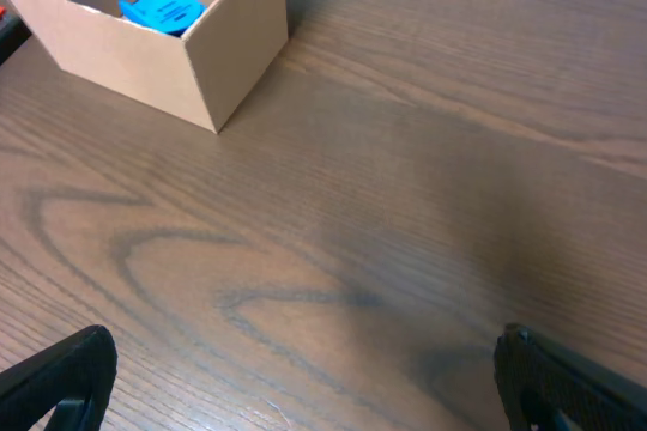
I need to point straight at the box seen at (192, 73). How much left/right, how much up/down?
(A) 0.08m to the left, 0.05m down
(B) 0.08m to the left, 0.05m up
(C) 0.08m to the right, 0.05m down
(D) 0.08m to the right, 0.05m up
B
From the tips of the fingers, how far forward along the approach axis is the box seen at (192, 73)?
(A) 0.49m
(B) 0.22m
B
